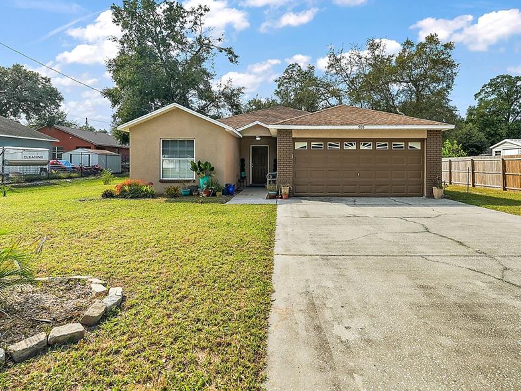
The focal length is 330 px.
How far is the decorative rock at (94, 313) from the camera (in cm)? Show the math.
Edges: (102, 302), (85, 326)
Physical size ≈ 26.8 cm
Size in pixels = √((102 − 85)² + (326 − 302)²) = 29 px
Distance from the camera = focal length × physical size ÷ size in pixels = 330 × 26.8 ÷ 29 = 305.0 cm
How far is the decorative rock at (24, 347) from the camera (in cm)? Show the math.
Edges: (9, 356), (47, 339)
Physical size ≈ 32.3 cm
Size in pixels = √((47 − 9)² + (356 − 339)²) = 42 px
Distance from the camera = focal length × physical size ÷ size in pixels = 330 × 32.3 ÷ 42 = 253.8 cm
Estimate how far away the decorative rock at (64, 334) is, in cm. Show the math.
Edges: (47, 338), (85, 329)
Physical size ≈ 32.4 cm
Size in pixels = √((85 − 47)² + (338 − 329)²) = 39 px
Distance from the camera = focal length × physical size ÷ size in pixels = 330 × 32.4 ÷ 39 = 274.2 cm
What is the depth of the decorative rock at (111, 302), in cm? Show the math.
Edges: (105, 306), (122, 296)
Physical size ≈ 19.3 cm
Size in pixels = √((122 − 105)² + (306 − 296)²) = 20 px
Distance from the camera = focal length × physical size ÷ size in pixels = 330 × 19.3 ÷ 20 = 318.4 cm
